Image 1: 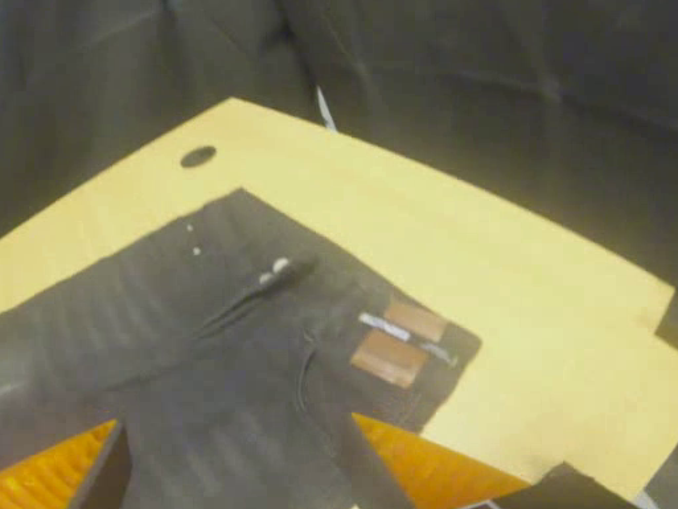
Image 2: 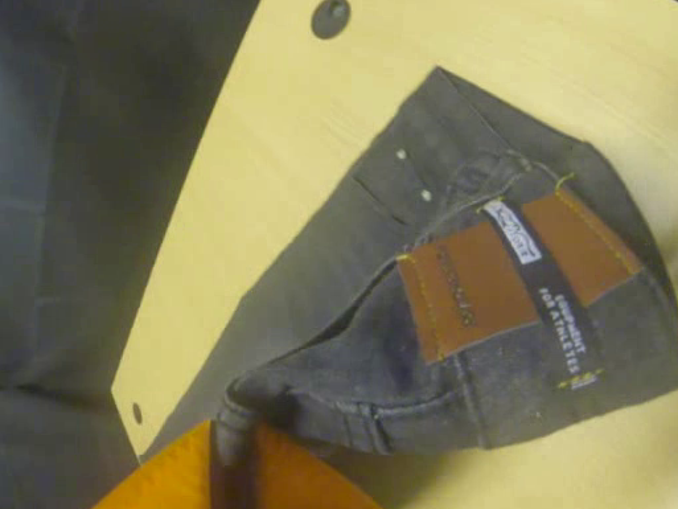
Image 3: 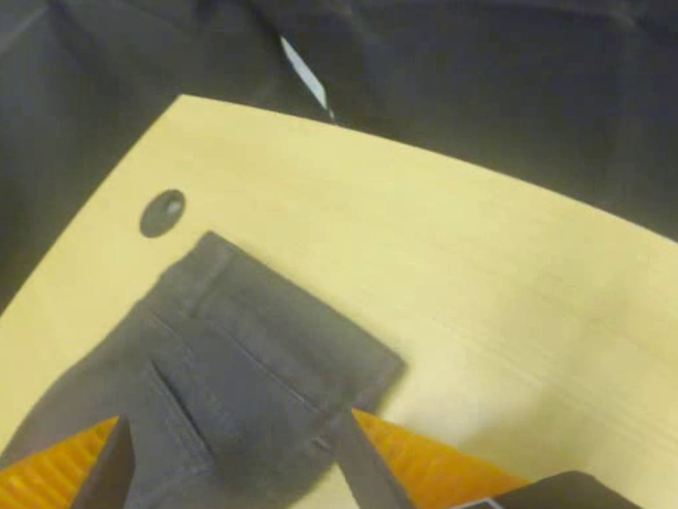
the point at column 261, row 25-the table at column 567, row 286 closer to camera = table at column 567, row 286
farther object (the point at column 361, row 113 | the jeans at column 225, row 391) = point at column 361, row 113
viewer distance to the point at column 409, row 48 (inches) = 18.5
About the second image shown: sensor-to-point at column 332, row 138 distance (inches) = 16.1
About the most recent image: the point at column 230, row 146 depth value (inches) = 15.2
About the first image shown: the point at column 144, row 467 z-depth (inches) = 9.0
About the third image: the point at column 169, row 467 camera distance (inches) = 8.4
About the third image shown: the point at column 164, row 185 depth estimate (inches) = 15.5
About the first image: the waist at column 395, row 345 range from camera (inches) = 11.2
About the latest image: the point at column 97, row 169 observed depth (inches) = 21.6
